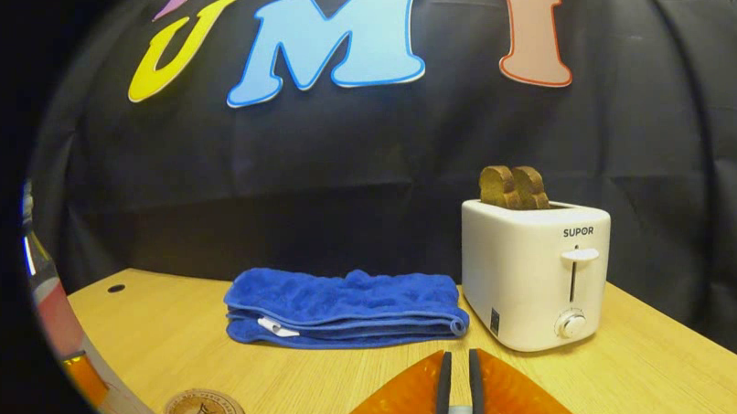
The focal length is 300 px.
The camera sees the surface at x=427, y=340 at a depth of 284 mm.
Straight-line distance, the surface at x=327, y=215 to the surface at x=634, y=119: 596 mm.
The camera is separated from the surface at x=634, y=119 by 358 mm.
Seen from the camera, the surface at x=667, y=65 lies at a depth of 281 mm.
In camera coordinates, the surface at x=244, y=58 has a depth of 451 mm.
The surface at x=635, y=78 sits 347 mm from the camera.
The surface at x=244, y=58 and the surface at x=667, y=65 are 825 mm apart.
